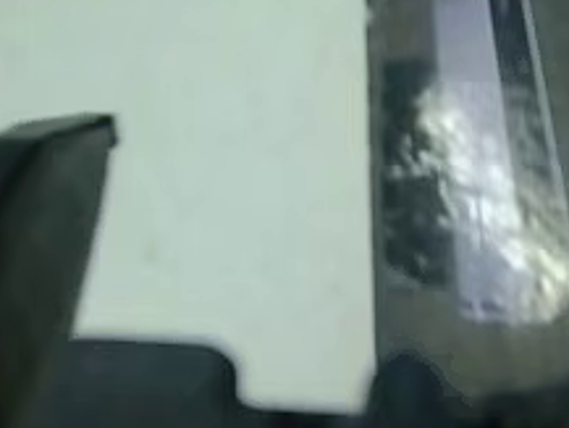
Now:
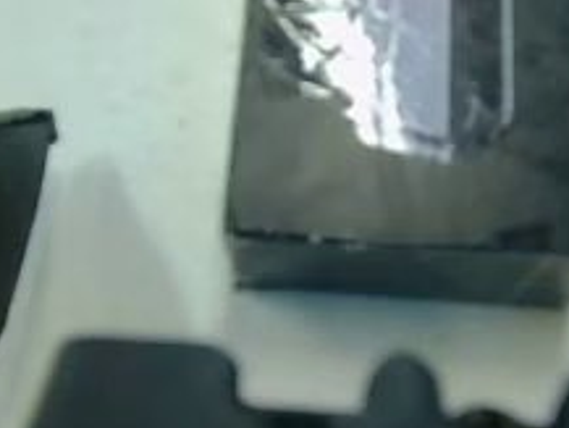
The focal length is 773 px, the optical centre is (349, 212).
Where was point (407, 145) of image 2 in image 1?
[490, 315]
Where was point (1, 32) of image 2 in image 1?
[210, 280]
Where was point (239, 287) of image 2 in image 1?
out of view
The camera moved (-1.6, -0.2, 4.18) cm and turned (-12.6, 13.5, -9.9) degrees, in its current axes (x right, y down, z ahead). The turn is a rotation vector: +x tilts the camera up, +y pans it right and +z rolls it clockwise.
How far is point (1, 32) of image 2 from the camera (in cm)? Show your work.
In image 1: (210, 280)
Lens distortion: small
Without the rotation = (210, 280) rotated by (12.6, -13.5, 9.9) degrees = (12, 64)
Disparity in y = 64 - 32 = 32 px
Pixels from centre = 64 - 212 = -148 px
Depth = (focal length · move down - pixels from centre · move ahead) / disparity = (773 · (-0.2) - (-148) · 4.18) / 32 = (-154.6 - (-618.64)) / 32 = 464.04 / 32 = 14.5 cm
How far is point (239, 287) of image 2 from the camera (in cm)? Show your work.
In image 1: out of view, so can't triangulate
Estimated depth ≈ 13.2 cm
